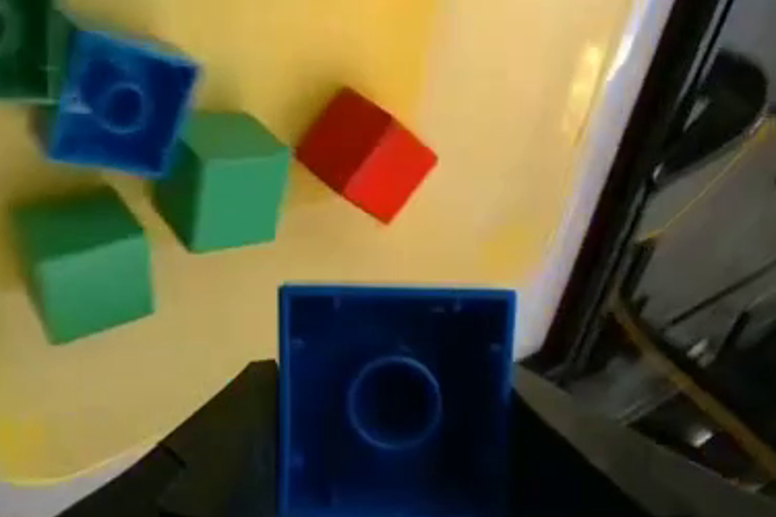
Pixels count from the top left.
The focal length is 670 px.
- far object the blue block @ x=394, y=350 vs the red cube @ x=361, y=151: the red cube
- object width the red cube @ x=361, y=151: 40 millimeters
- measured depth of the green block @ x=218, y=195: 188 millimeters
